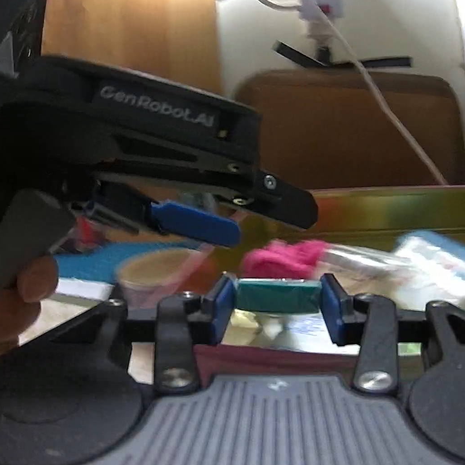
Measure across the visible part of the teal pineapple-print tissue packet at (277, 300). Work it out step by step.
True size ~ 1.4 cm
Opposite edges: (277, 279), (277, 314)
Apparent size = 314 - 279 = 35 px
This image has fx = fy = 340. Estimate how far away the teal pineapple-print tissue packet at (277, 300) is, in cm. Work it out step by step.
Depth = focal length * true size / apparent size = 340 * 1.4 / 35 = 13.6 cm
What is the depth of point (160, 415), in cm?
4.6
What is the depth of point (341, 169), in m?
0.503
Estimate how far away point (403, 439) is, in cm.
4.0
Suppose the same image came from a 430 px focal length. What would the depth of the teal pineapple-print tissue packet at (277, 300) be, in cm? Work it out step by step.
Depth = focal length * true size / apparent size = 430 * 1.4 / 35 = 17.2 cm
